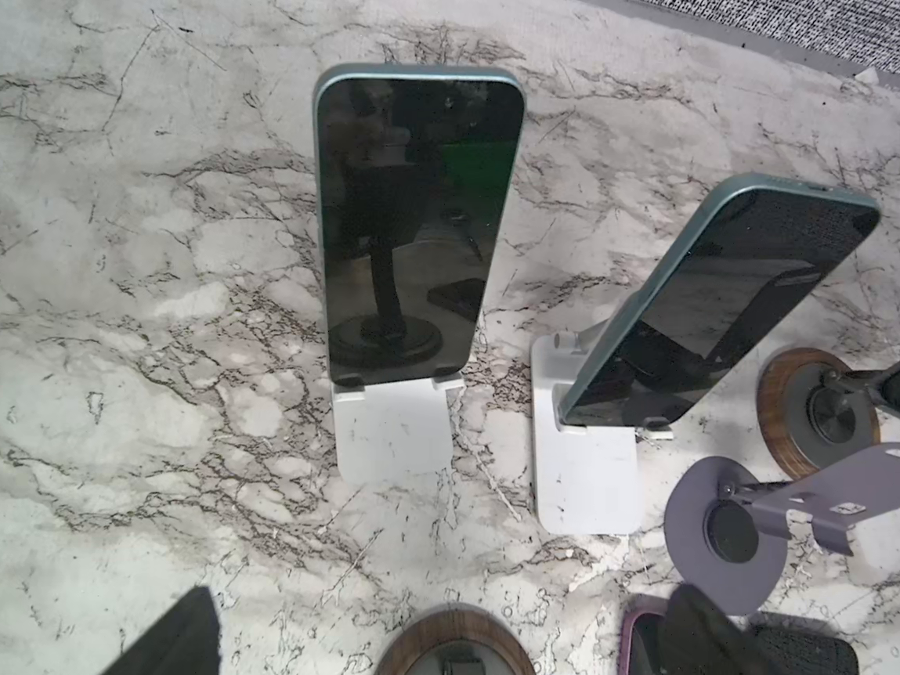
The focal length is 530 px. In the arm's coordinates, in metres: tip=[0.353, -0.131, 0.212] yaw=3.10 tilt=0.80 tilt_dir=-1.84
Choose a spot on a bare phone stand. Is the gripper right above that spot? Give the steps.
Bare phone stand: at (727, 532)
Where the gripper would land: (348, 532)
Error right in the picture ≈ 0.229 m
Error up in the picture ≈ -0.002 m
Picture right, in the arm's axes = (cos(yaw), sin(yaw)) = (cos(3.10), sin(3.10)) = (-0.999, 0.042)
Picture up, in the arm's axes = (-sin(yaw), cos(yaw)) = (-0.042, -0.999)
Move = error right · picture right + error up · picture up = 0.229 · (-0.999, 0.042) + (-0.002) · (-0.042, -0.999) = (-0.229, 0.012) m
New position = tip + move = (0.353, -0.131) + (-0.229, 0.012) = (0.124, -0.119) m
Distance to move = √((-0.229)² + 0.012²) = 0.229 m
Lined up (within 0.02 m)? 0.229 ≥ 0.02, so no
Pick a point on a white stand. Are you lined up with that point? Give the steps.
White stand: at (393, 431)
Where the gripper would land: (348, 532)
Error right in the picture ≈ 0.023 m
Error up in the picture ≈ 0.051 m
Picture right, in the arm's axes = (cos(yaw), sin(yaw)) = (cos(3.10), sin(3.10)) = (-0.999, 0.042)
Picture up, in the arm's axes = (-sin(yaw), cos(yaw)) = (-0.042, -0.999)
Move = error right · picture right + error up · picture up = 0.023 · (-0.999, 0.042) + 0.051 · (-0.042, -0.999) = (-0.025, -0.050) m
New position = tip + move = (0.353, -0.131) + (-0.025, -0.050) = (0.328, -0.181) m
Distance to move = √((-0.025)² + (-0.050)²) = 0.056 m
Lined up (within 0.02 m)? 0.056 ≥ 0.02, so no
